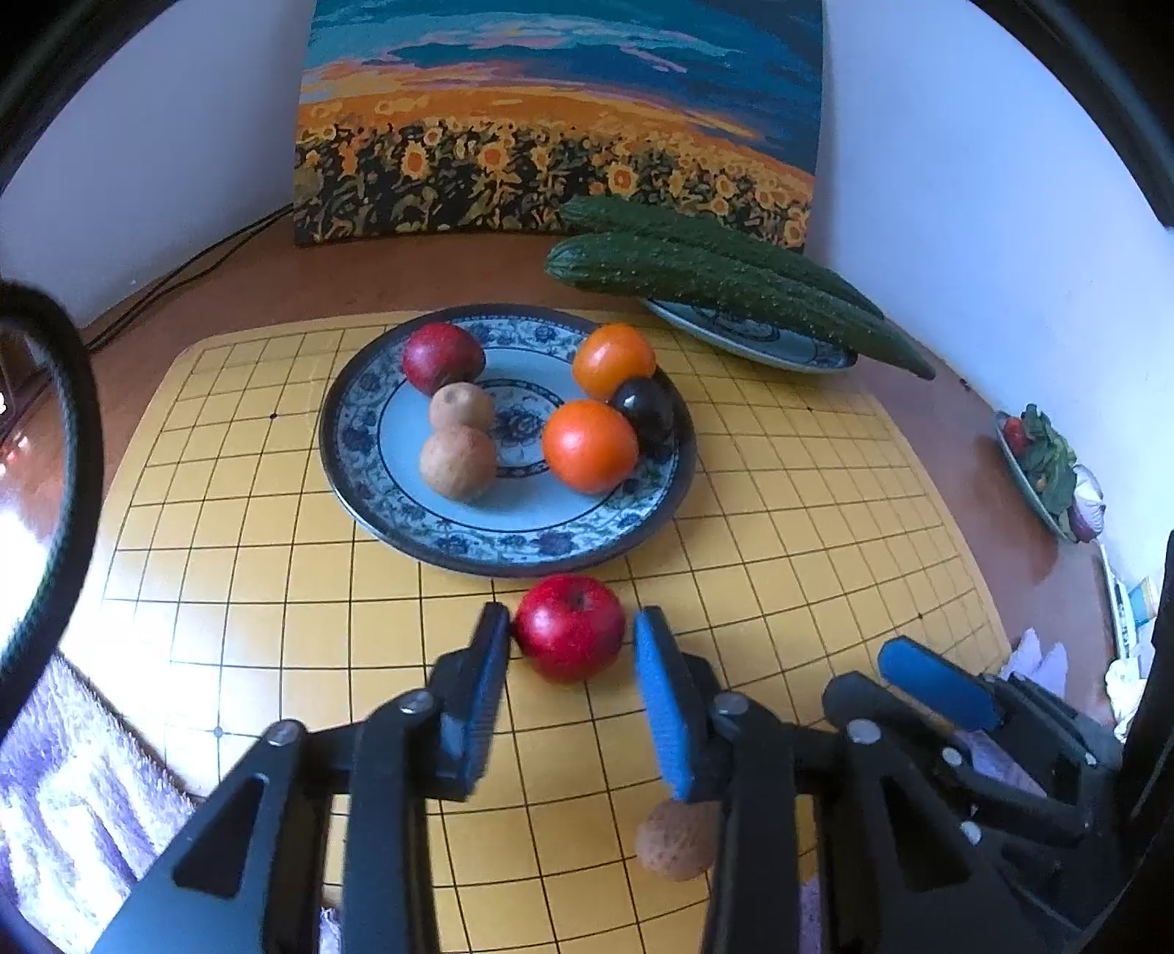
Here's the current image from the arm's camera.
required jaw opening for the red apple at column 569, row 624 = 2.8 centimeters
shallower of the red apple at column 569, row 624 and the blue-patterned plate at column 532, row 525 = the red apple
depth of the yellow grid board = 11.8 centimeters
